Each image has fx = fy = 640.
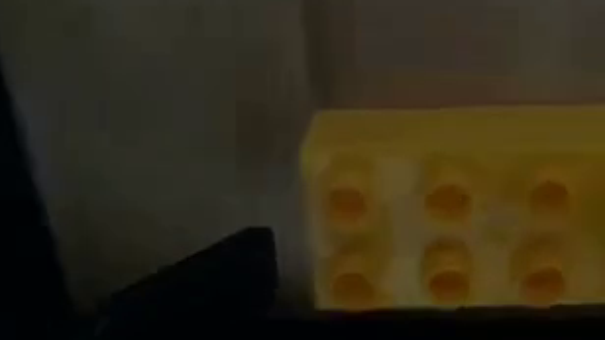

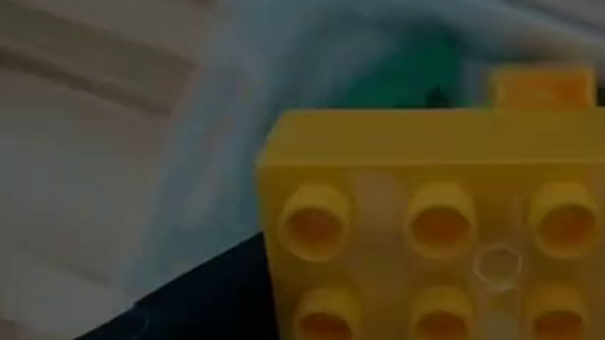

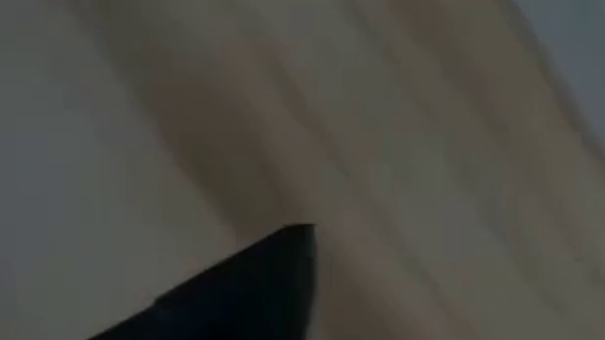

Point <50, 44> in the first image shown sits 12.6cm from the camera.
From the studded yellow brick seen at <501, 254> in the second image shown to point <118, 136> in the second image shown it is 21.2cm.
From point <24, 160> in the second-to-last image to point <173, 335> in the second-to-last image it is 22.3cm.
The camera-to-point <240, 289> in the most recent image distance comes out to 8.2cm.
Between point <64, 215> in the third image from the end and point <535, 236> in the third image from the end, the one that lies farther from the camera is point <64, 215> in the third image from the end.
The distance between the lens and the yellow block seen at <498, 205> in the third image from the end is 10.1cm.
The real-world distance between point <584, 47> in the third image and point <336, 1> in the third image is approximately 9.8cm.
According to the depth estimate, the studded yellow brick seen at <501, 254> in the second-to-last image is 8.1cm from the camera.
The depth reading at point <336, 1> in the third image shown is 25.4cm.
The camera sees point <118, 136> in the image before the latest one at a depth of 26.9cm.
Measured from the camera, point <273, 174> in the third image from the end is 13.1cm away.
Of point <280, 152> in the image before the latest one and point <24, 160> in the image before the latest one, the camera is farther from point <24, 160> in the image before the latest one.
